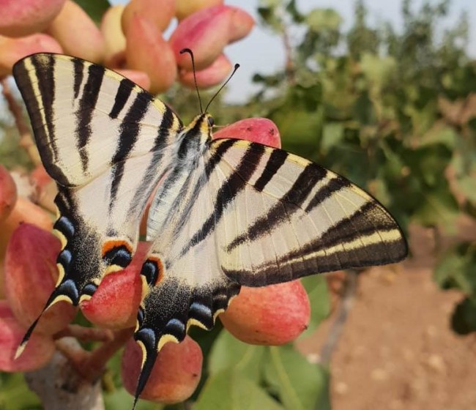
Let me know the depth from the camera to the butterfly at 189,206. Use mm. Approximately 176 mm.
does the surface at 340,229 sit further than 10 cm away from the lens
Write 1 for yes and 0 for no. 1
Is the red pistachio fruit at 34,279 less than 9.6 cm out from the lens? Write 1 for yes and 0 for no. 0
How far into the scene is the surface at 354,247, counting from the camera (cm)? Approximately 16.5 cm.
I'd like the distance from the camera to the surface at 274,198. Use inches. Approximately 6.7 in.
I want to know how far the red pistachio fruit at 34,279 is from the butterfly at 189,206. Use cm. Approximately 3.0 cm.
